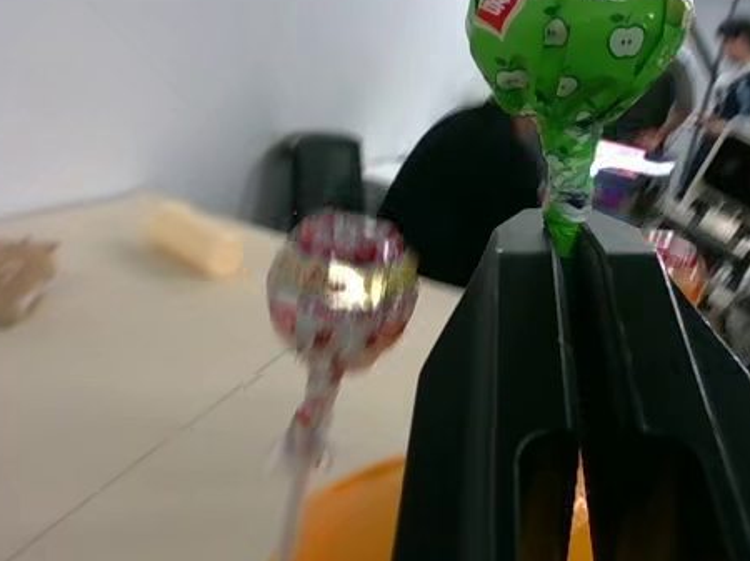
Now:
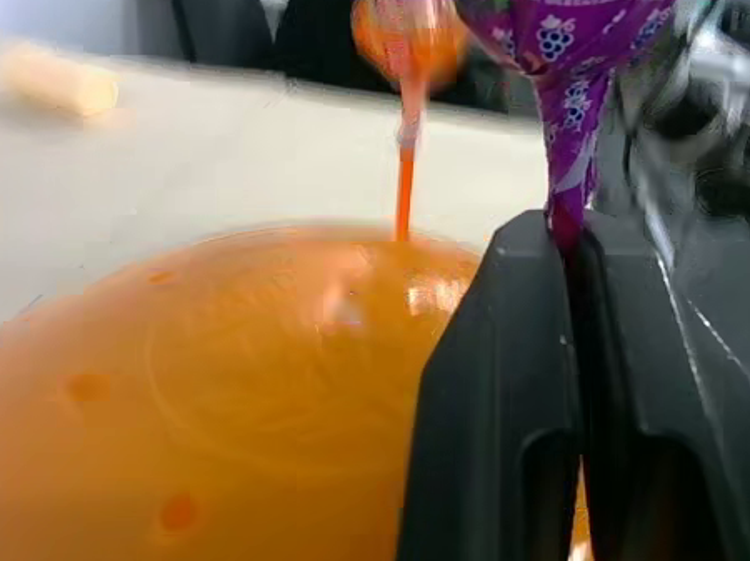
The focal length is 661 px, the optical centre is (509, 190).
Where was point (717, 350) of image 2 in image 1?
on the gripper
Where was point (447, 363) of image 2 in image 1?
on the gripper
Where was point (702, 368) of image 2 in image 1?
on the gripper
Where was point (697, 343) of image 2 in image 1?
on the gripper
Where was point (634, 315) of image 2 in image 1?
on the gripper
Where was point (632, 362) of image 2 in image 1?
on the gripper
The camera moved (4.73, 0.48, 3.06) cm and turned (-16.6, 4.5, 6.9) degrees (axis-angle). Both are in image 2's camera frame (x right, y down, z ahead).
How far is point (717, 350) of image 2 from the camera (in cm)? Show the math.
In image 1: it moves with the camera, so can't triangulate
Depth ≈ 6.7 cm
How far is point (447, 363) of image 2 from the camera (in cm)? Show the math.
In image 1: it moves with the camera, so can't triangulate
Depth ≈ 6.5 cm
